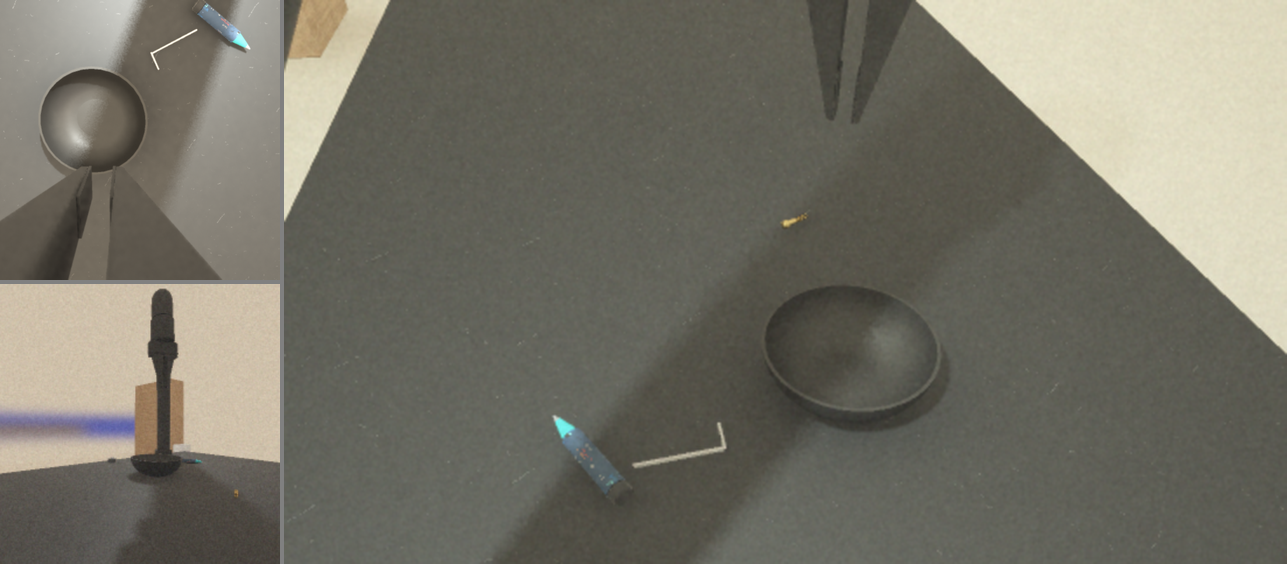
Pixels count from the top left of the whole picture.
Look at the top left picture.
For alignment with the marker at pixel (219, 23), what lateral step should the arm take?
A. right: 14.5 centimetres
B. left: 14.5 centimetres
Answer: A. right: 14.5 centimetres
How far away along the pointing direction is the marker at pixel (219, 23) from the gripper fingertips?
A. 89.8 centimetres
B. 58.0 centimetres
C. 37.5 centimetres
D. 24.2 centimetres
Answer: D. 24.2 centimetres
